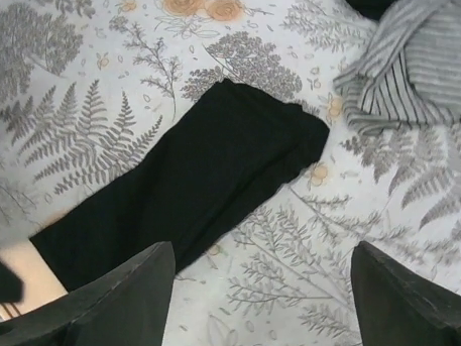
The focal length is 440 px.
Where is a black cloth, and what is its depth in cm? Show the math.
Pixel: (244, 141)
Endpoints: (66, 286), (288, 104)
Span in pixels = √((288 − 66)² + (286 − 104)²) = 287 px
Actual span ≈ 20.2 cm
Depth = focal length × actual span / span in pixels = 440 × 20.2 / 287 = 31.0 cm
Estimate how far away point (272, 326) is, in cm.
27.5
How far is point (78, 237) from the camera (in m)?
0.307
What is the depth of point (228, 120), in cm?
31.5
